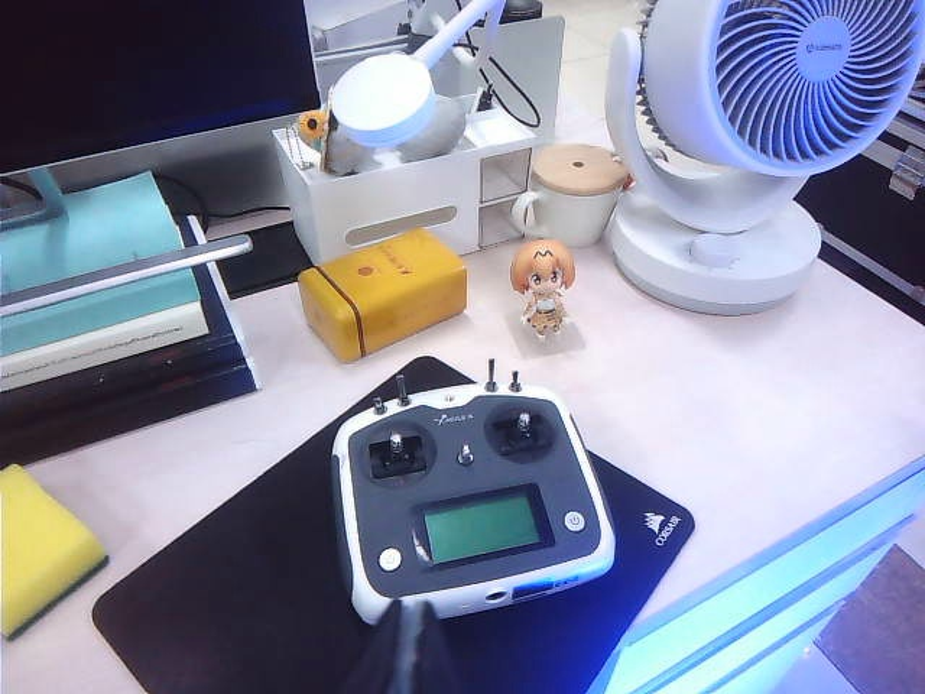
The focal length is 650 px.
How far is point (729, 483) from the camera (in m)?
0.503
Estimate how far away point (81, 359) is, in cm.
51.1
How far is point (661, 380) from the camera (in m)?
0.581
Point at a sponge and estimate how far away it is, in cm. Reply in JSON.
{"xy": [49, 548], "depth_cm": 41.9}
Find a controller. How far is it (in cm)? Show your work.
Pixel: (470, 505)
Edges: (335, 512), (590, 465)
Span in the image = √((590 - 335)² + (512 - 465)²) = 259 px
Real span ≈ 17.1 cm
Distance = focal length × real span / span in the image = 650 × 17.1 / 259 = 42.9 cm
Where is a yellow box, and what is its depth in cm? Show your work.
Pixel: (377, 295)
Edges: (310, 322), (462, 264)
Span in the image = √((462 - 310)² + (322 - 264)²) = 163 px
Real span ≈ 15.0 cm
Distance = focal length × real span / span in the image = 650 × 15.0 / 163 = 59.8 cm
